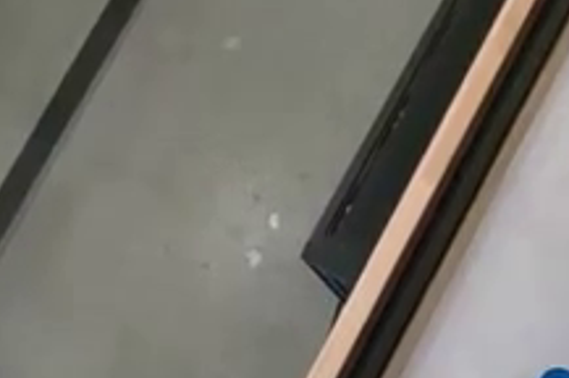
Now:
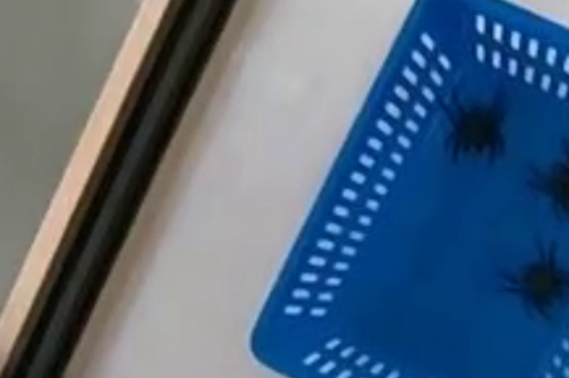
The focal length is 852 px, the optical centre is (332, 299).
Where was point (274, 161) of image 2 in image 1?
out of view
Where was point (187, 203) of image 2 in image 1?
out of view
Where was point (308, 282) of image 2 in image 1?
out of view
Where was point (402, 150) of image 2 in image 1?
out of view
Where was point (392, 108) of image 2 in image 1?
out of view
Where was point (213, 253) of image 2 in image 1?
out of view
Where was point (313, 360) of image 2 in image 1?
out of view
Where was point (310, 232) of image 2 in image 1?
out of view
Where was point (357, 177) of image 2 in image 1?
out of view
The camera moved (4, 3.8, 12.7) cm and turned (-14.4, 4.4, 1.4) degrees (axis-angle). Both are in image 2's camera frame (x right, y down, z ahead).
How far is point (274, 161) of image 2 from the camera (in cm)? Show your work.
Match in image 1: out of view, so can't triangulate
Estimated depth ≈ 37.3 cm
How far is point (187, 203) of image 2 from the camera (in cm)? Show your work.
Match in image 1: out of view, so can't triangulate
Estimated depth ≈ 38.4 cm
